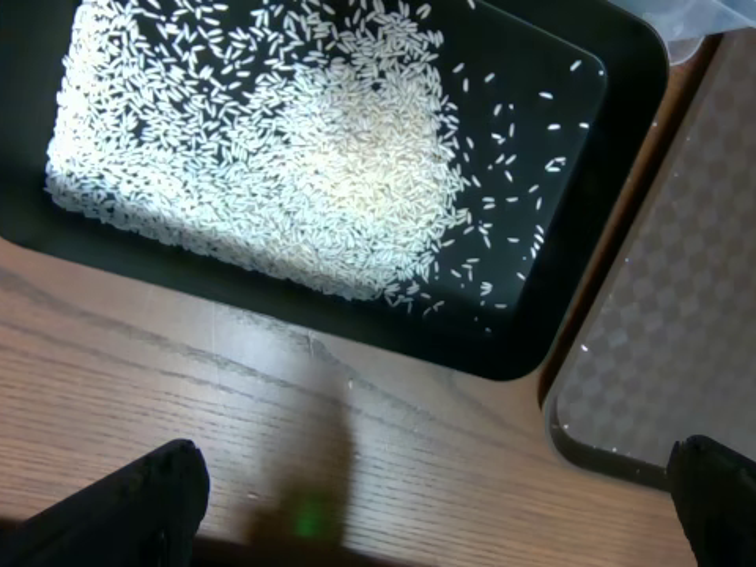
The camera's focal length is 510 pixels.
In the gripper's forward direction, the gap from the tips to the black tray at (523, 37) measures 218 millimeters.
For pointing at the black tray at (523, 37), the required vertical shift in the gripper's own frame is up.
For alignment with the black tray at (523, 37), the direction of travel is right.
